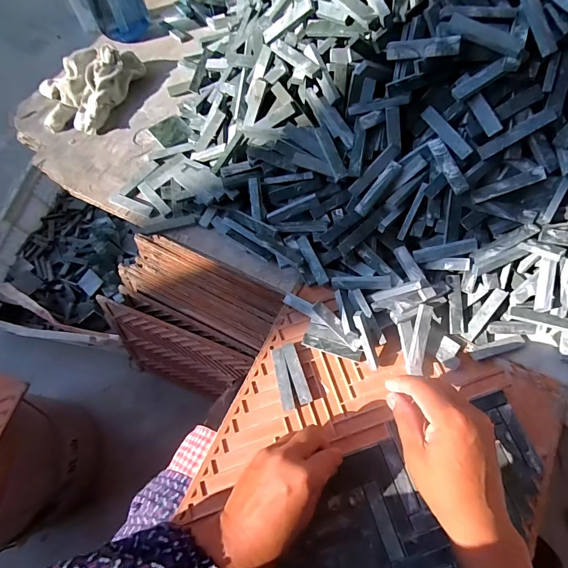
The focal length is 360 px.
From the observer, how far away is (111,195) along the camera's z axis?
451 mm

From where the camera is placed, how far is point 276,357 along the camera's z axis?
1.255ft

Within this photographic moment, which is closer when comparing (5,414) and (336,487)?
(336,487)

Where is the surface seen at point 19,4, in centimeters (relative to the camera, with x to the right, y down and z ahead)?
(-98.0, -103.4, 134.7)

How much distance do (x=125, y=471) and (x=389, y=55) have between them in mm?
881

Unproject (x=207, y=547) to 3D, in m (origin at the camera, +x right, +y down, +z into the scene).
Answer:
(-0.058, 0.200, 0.276)

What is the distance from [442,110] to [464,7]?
79 mm

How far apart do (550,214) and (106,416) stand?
878 millimetres

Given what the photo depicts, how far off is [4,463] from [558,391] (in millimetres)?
649

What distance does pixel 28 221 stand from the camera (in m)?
0.78

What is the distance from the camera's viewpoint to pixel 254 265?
1.396ft

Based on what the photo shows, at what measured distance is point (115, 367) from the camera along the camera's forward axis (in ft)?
2.67

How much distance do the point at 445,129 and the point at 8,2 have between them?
173.7 cm

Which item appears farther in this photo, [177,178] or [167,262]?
[167,262]

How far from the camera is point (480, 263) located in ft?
1.18

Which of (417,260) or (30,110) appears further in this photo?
(30,110)

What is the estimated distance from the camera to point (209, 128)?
1.503ft

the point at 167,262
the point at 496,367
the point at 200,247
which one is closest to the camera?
the point at 496,367

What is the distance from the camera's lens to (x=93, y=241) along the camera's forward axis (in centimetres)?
79.9

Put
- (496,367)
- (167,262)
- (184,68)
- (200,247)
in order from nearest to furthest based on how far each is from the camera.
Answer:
(496,367) < (200,247) < (184,68) < (167,262)

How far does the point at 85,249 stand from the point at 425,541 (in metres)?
0.81

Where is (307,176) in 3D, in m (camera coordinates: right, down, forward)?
(0.026, -0.119, 0.402)

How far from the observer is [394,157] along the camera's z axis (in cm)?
37.1
